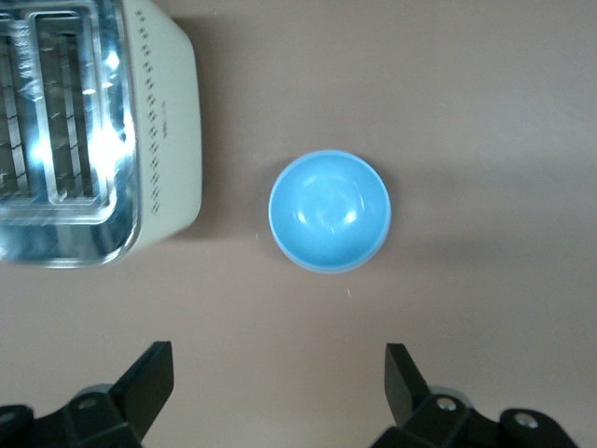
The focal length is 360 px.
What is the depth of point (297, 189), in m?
0.43
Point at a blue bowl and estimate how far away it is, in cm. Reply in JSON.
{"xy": [330, 210], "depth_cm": 43.5}
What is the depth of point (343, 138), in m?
0.44
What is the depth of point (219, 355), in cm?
49.8
